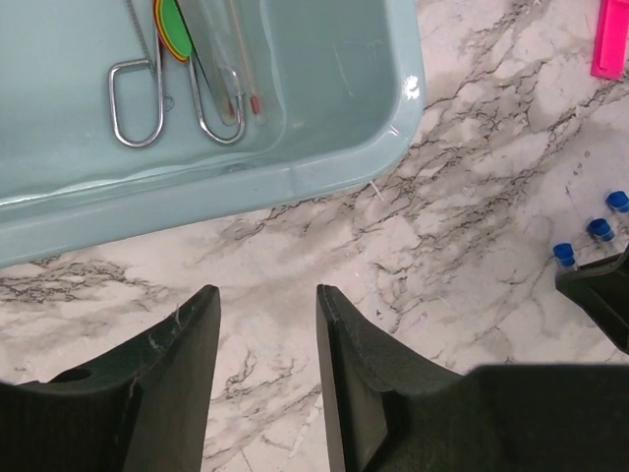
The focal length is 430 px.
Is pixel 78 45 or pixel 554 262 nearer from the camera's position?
pixel 78 45

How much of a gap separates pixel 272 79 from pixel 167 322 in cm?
20.2

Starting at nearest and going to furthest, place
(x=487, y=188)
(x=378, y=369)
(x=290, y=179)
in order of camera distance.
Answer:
(x=378, y=369)
(x=290, y=179)
(x=487, y=188)

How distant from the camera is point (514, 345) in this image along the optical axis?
14.26 inches

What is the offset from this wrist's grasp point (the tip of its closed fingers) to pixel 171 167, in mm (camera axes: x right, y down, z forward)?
(-70, -61, 102)

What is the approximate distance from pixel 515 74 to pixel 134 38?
0.272m

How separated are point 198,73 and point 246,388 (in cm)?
20.4

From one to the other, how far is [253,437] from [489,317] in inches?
8.14

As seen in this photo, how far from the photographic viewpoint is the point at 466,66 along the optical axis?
0.315 m

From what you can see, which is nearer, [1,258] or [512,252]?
[1,258]

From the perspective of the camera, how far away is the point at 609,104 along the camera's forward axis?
1.204 feet

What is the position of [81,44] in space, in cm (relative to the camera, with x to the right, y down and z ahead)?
(-12.8, -10.5, 22.5)

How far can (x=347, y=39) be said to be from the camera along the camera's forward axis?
0.152 meters

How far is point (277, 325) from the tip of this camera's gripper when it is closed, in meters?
0.146

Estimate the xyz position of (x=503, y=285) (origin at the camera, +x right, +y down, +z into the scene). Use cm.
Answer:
(15.2, 4.0, 35.1)

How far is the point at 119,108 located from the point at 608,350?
45.2 centimetres

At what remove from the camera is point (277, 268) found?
0.284m

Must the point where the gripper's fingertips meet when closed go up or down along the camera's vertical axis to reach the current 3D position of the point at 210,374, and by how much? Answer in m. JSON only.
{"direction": "down", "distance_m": 0.022}

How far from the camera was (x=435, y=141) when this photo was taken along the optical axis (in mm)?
314

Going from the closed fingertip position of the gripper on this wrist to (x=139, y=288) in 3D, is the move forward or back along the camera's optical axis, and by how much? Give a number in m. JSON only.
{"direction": "forward", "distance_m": 0.106}

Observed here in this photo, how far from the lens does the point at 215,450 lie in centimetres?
28.3

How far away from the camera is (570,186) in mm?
363

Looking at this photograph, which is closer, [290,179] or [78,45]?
[290,179]

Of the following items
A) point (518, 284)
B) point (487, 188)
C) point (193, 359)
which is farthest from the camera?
point (518, 284)

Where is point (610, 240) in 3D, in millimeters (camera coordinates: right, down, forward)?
(259, 4, 385)

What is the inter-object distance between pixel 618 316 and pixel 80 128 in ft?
1.228

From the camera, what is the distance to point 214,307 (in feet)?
0.450
